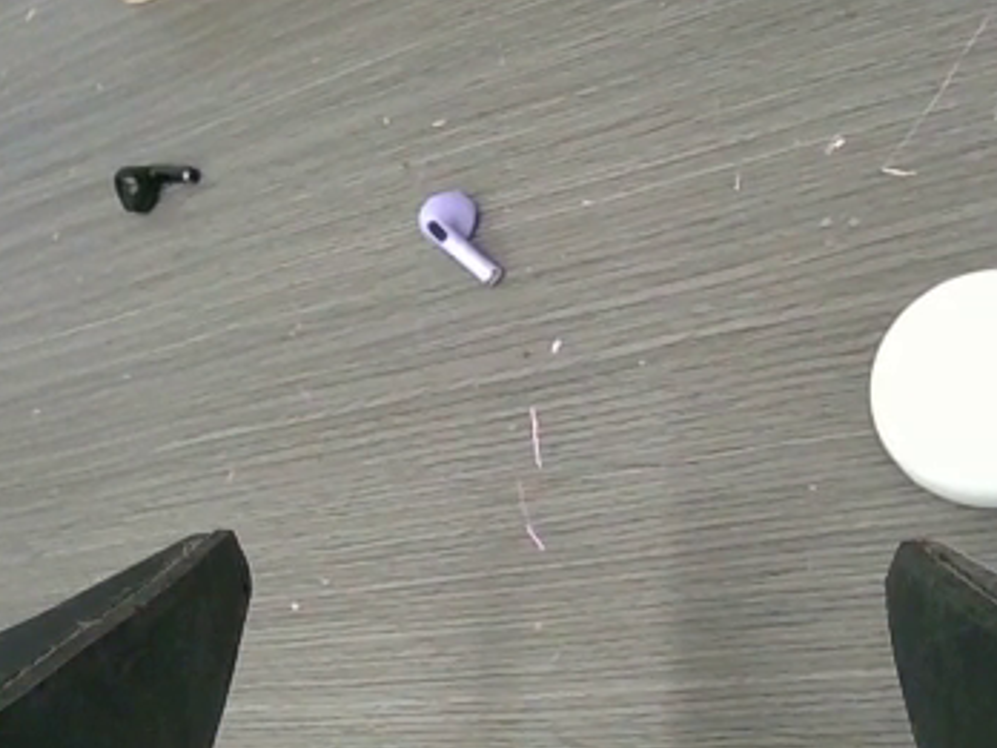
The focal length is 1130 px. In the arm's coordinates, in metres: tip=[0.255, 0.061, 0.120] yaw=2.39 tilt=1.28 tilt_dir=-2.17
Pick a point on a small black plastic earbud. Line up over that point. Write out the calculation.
Small black plastic earbud: pixel (138, 184)
Going straight down, the gripper lands at: (808, 678)
Offset right in the picture ~ -0.218 m
Offset up in the picture ~ 0.182 m
Picture right, in the arm's axes = (cos(yaw), sin(yaw)) = (cos(2.39), sin(2.39)) = (-0.731, 0.683)
Picture up, in the arm's axes = (-sin(yaw), cos(yaw)) = (-0.683, -0.731)
Move = offset right * picture right + offset up * picture up = -0.218 * (-0.731, 0.683) + 0.182 * (-0.683, -0.731) = (0.035, -0.282) m
Target = tip + move = (0.255, 0.061) + (0.035, -0.282) = (0.290, -0.221) m
Distance to move = sqrt(0.035**2 + (-0.282)**2) = 0.284 m
Lined up to begin with (within 0.02 m)? 0.284 >= 0.02, so no
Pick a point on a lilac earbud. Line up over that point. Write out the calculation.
Lilac earbud: pixel (451, 216)
Going straight down, the gripper lands at: (808, 678)
Offset right in the picture ~ -0.088 m
Offset up in the picture ~ 0.132 m
Picture right, in the arm's axes = (cos(yaw), sin(yaw)) = (cos(2.39), sin(2.39)) = (-0.731, 0.683)
Picture up, in the arm's axes = (-sin(yaw), cos(yaw)) = (-0.683, -0.731)
Move = offset right * picture right + offset up * picture up = -0.088 * (-0.731, 0.683) + 0.132 * (-0.683, -0.731) = (-0.026, -0.157) m
Target = tip + move = (0.255, 0.061) + (-0.026, -0.157) = (0.229, -0.096) m
Distance to move = sqrt((-0.026)**2 + (-0.157)**2) = 0.159 m
Lined up to begin with (within 0.02 m)? 0.159 >= 0.02, so no
